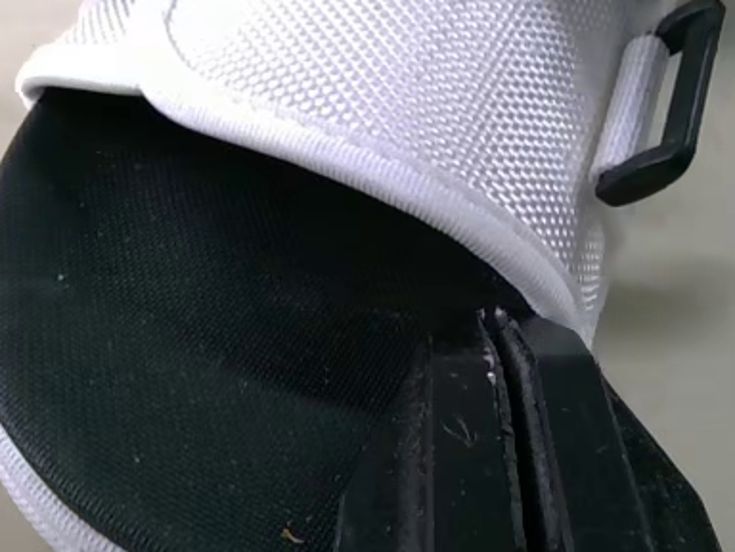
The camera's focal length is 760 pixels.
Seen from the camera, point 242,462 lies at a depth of 3.7 in.
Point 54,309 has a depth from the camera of 4.3 in.
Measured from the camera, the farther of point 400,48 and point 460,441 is point 400,48.
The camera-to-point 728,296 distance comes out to 6.0 in.
